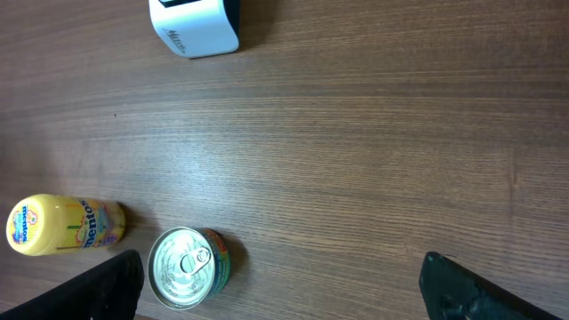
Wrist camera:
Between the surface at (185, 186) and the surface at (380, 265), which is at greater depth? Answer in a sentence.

In this photo, of the surface at (185, 186) and the surface at (380, 265), the more distant one is the surface at (185, 186).

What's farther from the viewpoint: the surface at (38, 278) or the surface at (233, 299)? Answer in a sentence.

Between the surface at (38, 278) and the surface at (233, 299), the object deeper in the scene is the surface at (38, 278).

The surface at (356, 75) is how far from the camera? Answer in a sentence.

Along the camera's viewing axis, the surface at (356, 75) is 29.1 cm out.

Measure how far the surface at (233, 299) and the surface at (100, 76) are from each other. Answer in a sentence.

The estimated distance from the surface at (100, 76) to the surface at (233, 299) is 35.2 cm.

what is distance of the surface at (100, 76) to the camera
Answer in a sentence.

The surface at (100, 76) sits 40.5 cm from the camera.

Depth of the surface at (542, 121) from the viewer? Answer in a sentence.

Measured from the camera, the surface at (542, 121) is 23.5 cm away.

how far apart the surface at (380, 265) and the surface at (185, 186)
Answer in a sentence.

Going straight from the surface at (380, 265) to the surface at (185, 186) covers 21.7 cm.

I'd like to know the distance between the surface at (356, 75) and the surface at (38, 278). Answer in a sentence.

A straight line from the surface at (356, 75) to the surface at (38, 278) would be 45.8 cm long.

